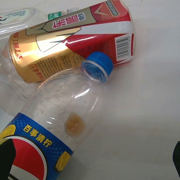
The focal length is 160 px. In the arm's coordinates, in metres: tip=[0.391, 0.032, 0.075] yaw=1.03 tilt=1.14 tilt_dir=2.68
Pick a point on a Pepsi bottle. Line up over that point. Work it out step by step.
Pepsi bottle: pixel (52, 130)
Spot straight below the gripper: (104, 171)
Gap right in the image ~ -0.032 m
Gap up in the image ~ 0.018 m
Image right, in the arm's axes = (cos(yaw), sin(yaw)) = (cos(1.03), sin(1.03)) = (0.515, 0.857)
Image up, in the arm's axes = (-sin(yaw), cos(yaw)) = (-0.857, 0.515)
Move = gap right * image right + gap up * image up = -0.032 * (0.515, 0.857) + 0.018 * (-0.857, 0.515) = (-0.032, -0.018) m
Target = tip + move = (0.391, 0.032) + (-0.032, -0.018) = (0.359, 0.014) m
Length of the move = sqrt((-0.032)**2 + (-0.018)**2) = 0.037 m
Lined up before the move (within 0.02 m)? 0.037 >= 0.02, so no
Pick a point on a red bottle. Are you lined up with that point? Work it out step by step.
Red bottle: pixel (80, 35)
Spot straight below the gripper: (104, 171)
Gap right in the image ~ -0.014 m
Gap up in the image ~ 0.117 m
Image right, in the arm's axes = (cos(yaw), sin(yaw)) = (cos(1.03), sin(1.03)) = (0.515, 0.857)
Image up, in the arm's axes = (-sin(yaw), cos(yaw)) = (-0.857, 0.515)
Move = gap right * image right + gap up * image up = -0.014 * (0.515, 0.857) + 0.117 * (-0.857, 0.515) = (-0.107, 0.048) m
Target = tip + move = (0.391, 0.032) + (-0.107, 0.048) = (0.284, 0.080) m
Length of the move = sqrt((-0.107)**2 + 0.048**2) = 0.117 m
Lined up (within 0.02 m)? 0.117 >= 0.02, so no
